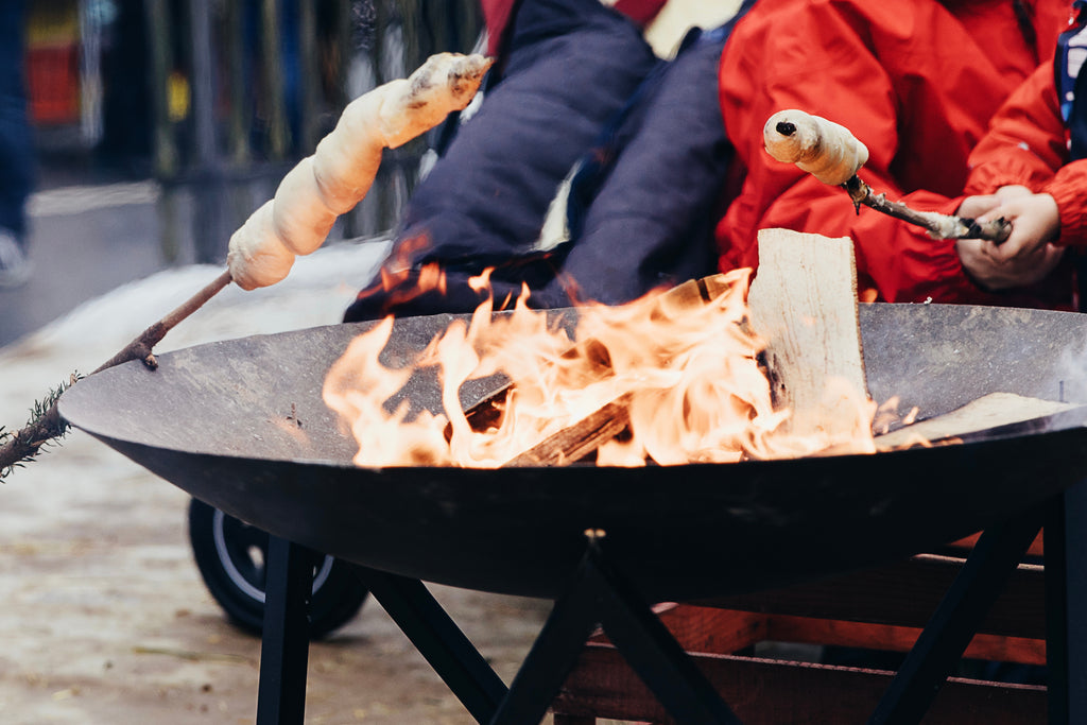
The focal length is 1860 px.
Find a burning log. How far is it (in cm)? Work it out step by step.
Pixel: (811, 333)
Edge pixels: (791, 231), (834, 445)
Span in the image = sqrt((834 - 791)**2 + (445 - 231)**2) = 218 px
Physical span ~ 17.3 cm
Depth = focal length * physical span / span in the image = 1860 * 17.3 / 218 = 147.6 cm
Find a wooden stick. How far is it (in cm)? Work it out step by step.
Pixel: (929, 219)
Edge pixels: (842, 186), (1006, 238)
Span in the image = sqrt((1006 - 842)**2 + (238 - 186)**2) = 172 px
Physical span ~ 13.9 cm
Depth = focal length * physical span / span in the image = 1860 * 13.9 / 172 = 150.3 cm
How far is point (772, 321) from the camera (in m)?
1.517
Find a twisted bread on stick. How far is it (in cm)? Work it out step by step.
Pixel: (348, 167)
Edge pixels: (230, 275), (481, 55)
Span in the image = sqrt((481 - 230)**2 + (275 - 55)**2) = 334 px
Physical span ~ 25.8 cm
Depth = focal length * physical span / span in the image = 1860 * 25.8 / 334 = 143.7 cm
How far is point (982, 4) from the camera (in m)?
1.936
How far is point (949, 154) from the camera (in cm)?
194.1
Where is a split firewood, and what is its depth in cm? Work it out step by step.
Pixel: (603, 415)
Edge pixels: (503, 465), (723, 278)
Span in the image = sqrt((723 - 503)**2 + (465 - 278)**2) = 289 px
Physical span ~ 21.2 cm
Depth = focal length * physical span / span in the image = 1860 * 21.2 / 289 = 136.4 cm
